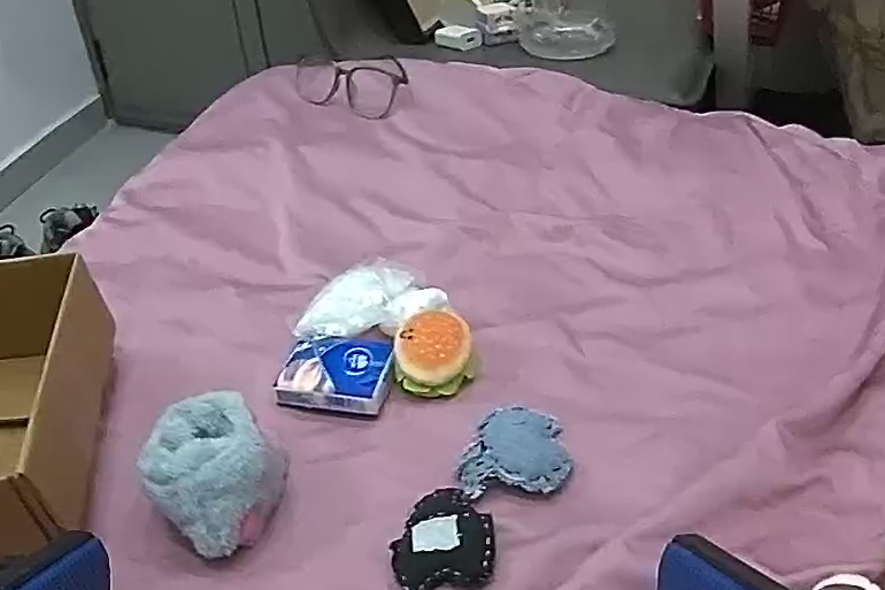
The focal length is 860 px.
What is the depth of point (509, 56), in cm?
99.3
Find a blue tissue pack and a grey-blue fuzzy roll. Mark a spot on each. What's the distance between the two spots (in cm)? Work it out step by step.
Blue tissue pack: pixel (332, 375), depth ≈ 56.0 cm
Grey-blue fuzzy roll: pixel (212, 468), depth ≈ 47.2 cm
Difference across the image ≈ 8.0 cm
Depth difference = 56.0 - 47.2 = 8.8 cm
Distance = √(difference across the image² + depth difference²) = √(8.0² + 8.8²) = 11.9 cm
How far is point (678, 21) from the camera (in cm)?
101.9
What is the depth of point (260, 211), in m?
0.746
